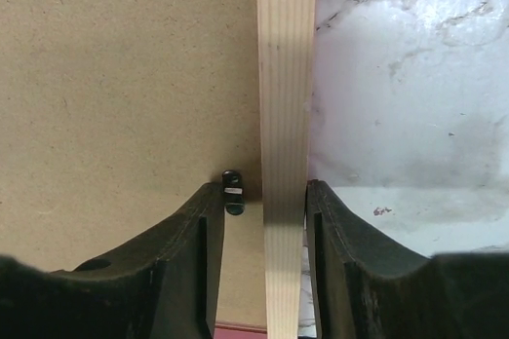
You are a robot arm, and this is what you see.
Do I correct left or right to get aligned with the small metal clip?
The small metal clip? left.
